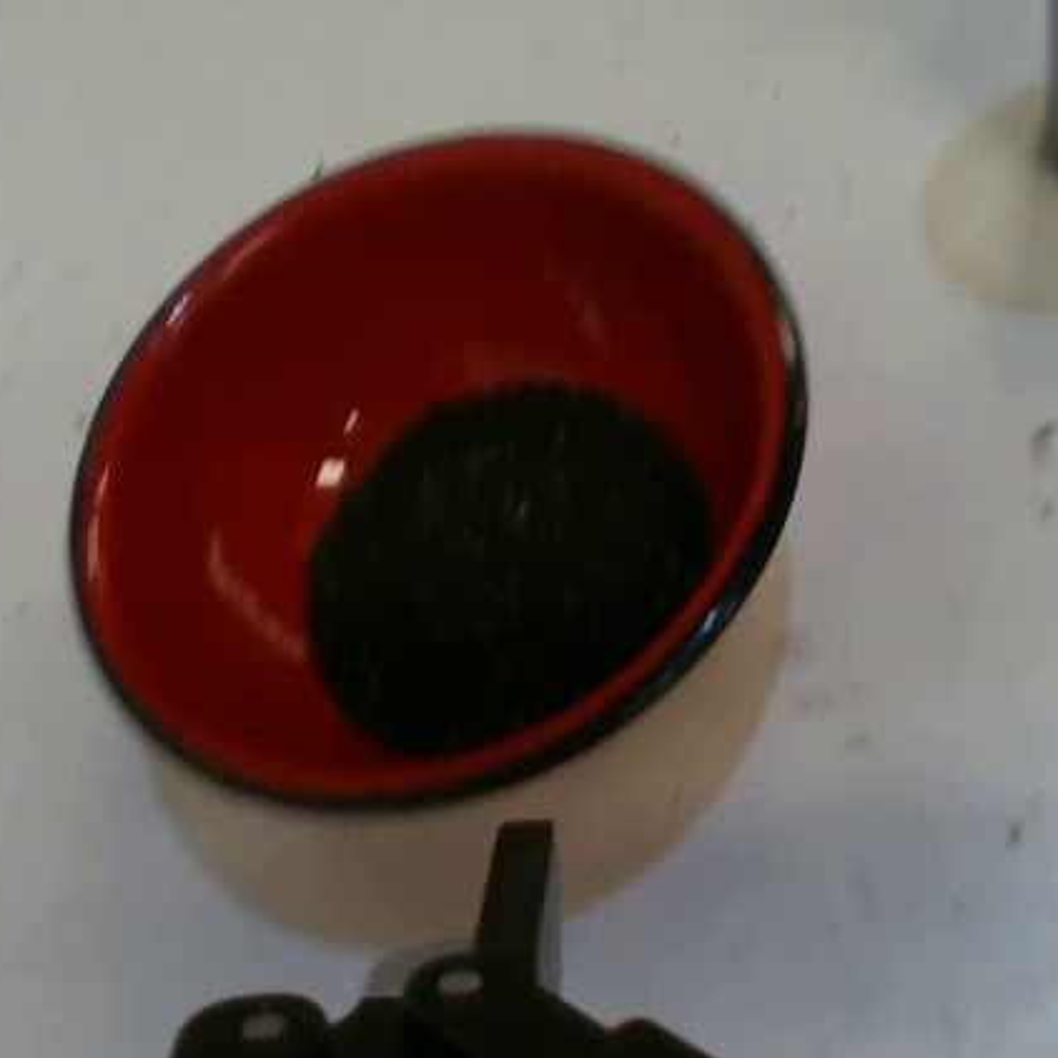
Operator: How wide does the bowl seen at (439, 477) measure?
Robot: 15.7 cm
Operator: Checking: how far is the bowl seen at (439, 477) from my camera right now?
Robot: 36.2 cm
